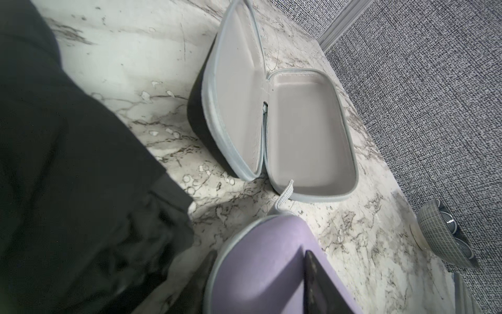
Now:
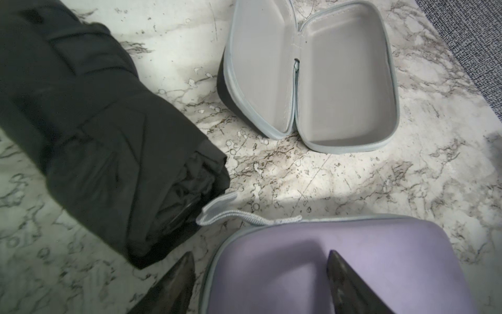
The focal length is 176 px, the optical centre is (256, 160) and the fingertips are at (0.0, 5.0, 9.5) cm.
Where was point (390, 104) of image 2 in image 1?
[348, 161]
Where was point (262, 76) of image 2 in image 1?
[233, 110]
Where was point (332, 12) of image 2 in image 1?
[295, 72]
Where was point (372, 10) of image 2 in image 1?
[327, 80]
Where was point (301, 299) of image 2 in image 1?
out of view
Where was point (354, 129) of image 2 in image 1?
[318, 179]
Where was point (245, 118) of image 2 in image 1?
[217, 150]
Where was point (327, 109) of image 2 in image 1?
[293, 155]
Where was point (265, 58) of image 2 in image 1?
[238, 92]
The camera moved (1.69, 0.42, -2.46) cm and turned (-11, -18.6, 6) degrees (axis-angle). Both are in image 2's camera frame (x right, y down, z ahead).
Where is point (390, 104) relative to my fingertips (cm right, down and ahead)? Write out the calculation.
In image 1: (348, 161)
Lens distortion: small
With the camera's turn undone = (348, 161) rotated by (11, 18.6, -6) degrees = (441, 105)
Disparity in x = 441 - 390 = 51 px
Pixels from centre = 441 - 256 = 185 px
Depth = (focal length × move right - pixels from centre × move ahead) / disparity = (176 × 1.69 - 185 × (-2.46)) / 51 = (297.44 - (-455.1)) / 51 = 752.54 / 51 = 14.8 cm
Right of the camera ≈ 11.3 cm
Down from the camera ≈ -4.4 cm
From the fingertips = (right, down, depth) - fingertips = (11.3, -4.4, 14.8) - (0.0, 5.0, 9.5) = (11.3, -9.4, 5.3) cm
Would closing now pinch that exact spot? no
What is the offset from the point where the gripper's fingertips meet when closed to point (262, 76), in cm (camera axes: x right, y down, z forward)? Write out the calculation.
In image 1: (233, 110)
Lens distortion: small
With the camera's turn undone = (233, 110) rotated by (11, 18.6, -6) degrees = (284, 70)
Disparity in x = 284 - 262 = 22 px
Pixels from centre = 284 - 256 = 28 px
Depth = (focal length × move right - pixels from centre × move ahead) / disparity = (176 × 1.69 - 28 × (-2.46)) / 22 = (297.44 - (-68.88)) / 22 = 366.32 / 22 = 16.7 cm
Right of the camera ≈ 0.6 cm
Down from the camera ≈ -7.4 cm
From the fingertips = (right, down, depth) - fingertips = (0.6, -7.4, 16.7) - (0.0, 5.0, 9.5) = (0.6, -12.4, 7.2) cm
Would closing now pinch that exact spot? no
